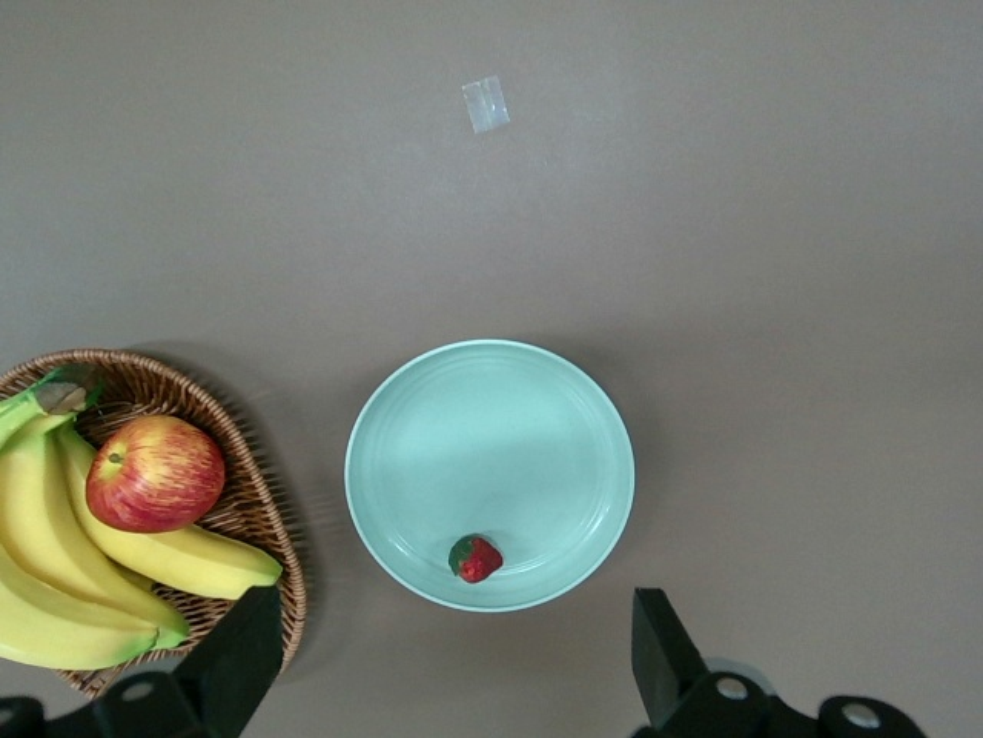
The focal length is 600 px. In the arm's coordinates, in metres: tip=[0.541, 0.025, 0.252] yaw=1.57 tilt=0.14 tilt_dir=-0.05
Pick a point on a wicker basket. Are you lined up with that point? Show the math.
Wicker basket: pixel (145, 385)
Spot straight below the gripper: (483, 381)
Gap right in the picture ≈ -0.226 m
Gap up in the picture ≈ 0.006 m
Picture right, in the arm's axes = (cos(yaw), sin(yaw)) = (cos(1.57), sin(1.57)) = (0.001, 1.000)
Picture up, in the arm's axes = (-sin(yaw), cos(yaw)) = (-1.000, 0.001)
Move = gap right · picture right + gap up · picture up = -0.226 · (0.001, 1.000) + 0.006 · (-1.000, 0.001) = (-0.006, -0.226) m
Target = tip + move = (0.541, 0.025) + (-0.006, -0.226) = (0.535, -0.201) m
Length of the move = √((-0.006)² + (-0.226)²) = 0.226 m
Lined up (within 0.02 m)? 0.226 ≥ 0.02, so no
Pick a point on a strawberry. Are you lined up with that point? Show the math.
Strawberry: pixel (472, 560)
Spot straight below the gripper: (483, 381)
Gap right in the picture ≈ -0.010 m
Gap up in the picture ≈ -0.121 m
Picture right, in the arm's axes = (cos(yaw), sin(yaw)) = (cos(1.57), sin(1.57)) = (0.001, 1.000)
Picture up, in the arm's axes = (-sin(yaw), cos(yaw)) = (-1.000, 0.001)
Move = gap right · picture right + gap up · picture up = -0.010 · (0.001, 1.000) + (-0.121) · (-1.000, 0.001) = (0.121, -0.010) m
Target = tip + move = (0.541, 0.025) + (0.121, -0.010) = (0.662, 0.015) m
Length of the move = √(0.121² + (-0.010)²) = 0.121 m
Lined up (within 0.02 m)? 0.121 ≥ 0.02, so no
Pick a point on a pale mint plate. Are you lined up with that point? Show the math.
Pale mint plate: pixel (489, 438)
Spot straight below the gripper: (483, 381)
Gap right in the picture ≈ 0.003 m
Gap up in the picture ≈ -0.042 m
Picture right, in the arm's axes = (cos(yaw), sin(yaw)) = (cos(1.57), sin(1.57)) = (0.001, 1.000)
Picture up, in the arm's axes = (-sin(yaw), cos(yaw)) = (-1.000, 0.001)
Move = gap right · picture right + gap up · picture up = 0.003 · (0.001, 1.000) + (-0.042) · (-1.000, 0.001) = (0.042, 0.003) m
Target = tip + move = (0.541, 0.025) + (0.042, 0.003) = (0.583, 0.028) m
Length of the move = √(0.042² + 0.003²) = 0.042 m
Lined up (within 0.02 m)? 0.042 ≥ 0.02, so no
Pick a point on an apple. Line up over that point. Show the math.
Apple: pixel (155, 480)
Spot straight below the gripper: (483, 381)
Gap right in the picture ≈ -0.194 m
Gap up in the picture ≈ -0.039 m
Picture right, in the arm's axes = (cos(yaw), sin(yaw)) = (cos(1.57), sin(1.57)) = (0.001, 1.000)
Picture up, in the arm's axes = (-sin(yaw), cos(yaw)) = (-1.000, 0.001)
Move = gap right · picture right + gap up · picture up = -0.194 · (0.001, 1.000) + (-0.039) · (-1.000, 0.001) = (0.039, -0.194) m
Target = tip + move = (0.541, 0.025) + (0.039, -0.194) = (0.580, -0.169) m
Length of the move = √(0.039² + (-0.194)²) = 0.198 m
Lined up already (within 0.02 m)? 0.198 ≥ 0.02, so no
